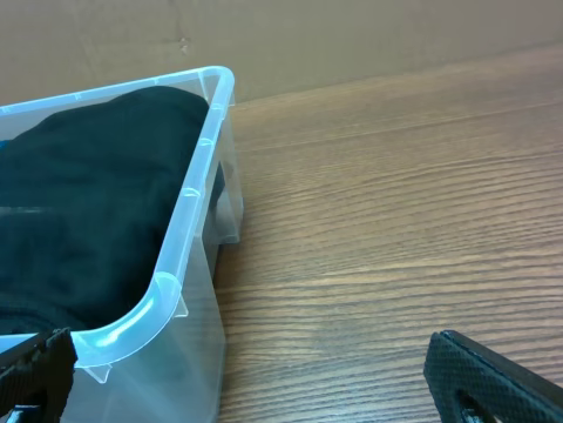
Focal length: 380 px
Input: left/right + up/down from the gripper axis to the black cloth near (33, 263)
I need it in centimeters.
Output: Go 11.2 centimeters to the left and 3.5 centimeters down.
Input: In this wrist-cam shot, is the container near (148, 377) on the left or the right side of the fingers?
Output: For the container near (148, 377), it's left.
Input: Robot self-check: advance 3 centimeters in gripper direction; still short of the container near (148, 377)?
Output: Yes
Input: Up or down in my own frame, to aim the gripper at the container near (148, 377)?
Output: For pointing at the container near (148, 377), the required vertical shift in the tool frame is down.
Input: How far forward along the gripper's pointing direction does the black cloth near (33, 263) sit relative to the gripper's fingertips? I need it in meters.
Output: Still 0.093 meters.
